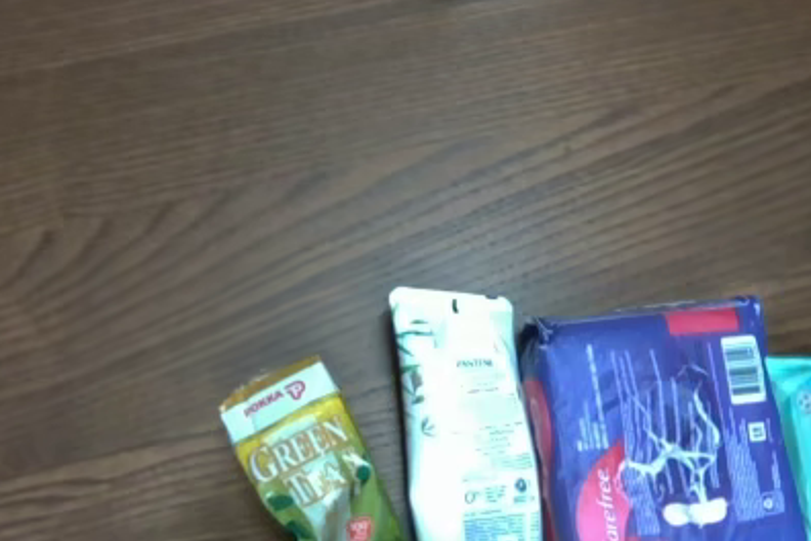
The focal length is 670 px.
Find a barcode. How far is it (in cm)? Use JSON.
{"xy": [746, 376], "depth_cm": 31.9}
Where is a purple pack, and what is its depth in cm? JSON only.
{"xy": [672, 509], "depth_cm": 30.7}
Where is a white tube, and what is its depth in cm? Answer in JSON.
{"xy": [472, 470], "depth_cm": 31.8}
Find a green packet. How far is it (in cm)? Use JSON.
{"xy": [300, 447], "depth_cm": 30.0}
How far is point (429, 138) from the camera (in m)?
0.38
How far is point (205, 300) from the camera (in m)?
0.35
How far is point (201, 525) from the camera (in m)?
0.33
